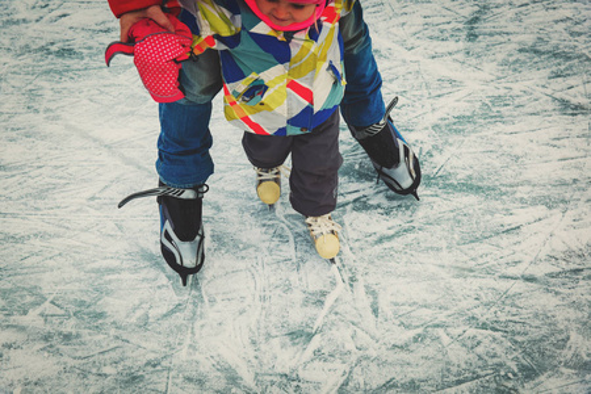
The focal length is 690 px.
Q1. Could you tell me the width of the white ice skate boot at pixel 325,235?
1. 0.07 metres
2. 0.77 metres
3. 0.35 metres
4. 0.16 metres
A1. 1. 0.07 metres

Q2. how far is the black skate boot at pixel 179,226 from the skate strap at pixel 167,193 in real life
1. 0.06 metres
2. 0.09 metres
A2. 2. 0.09 metres

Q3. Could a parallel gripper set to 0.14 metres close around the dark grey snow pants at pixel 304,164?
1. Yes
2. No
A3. 2. No

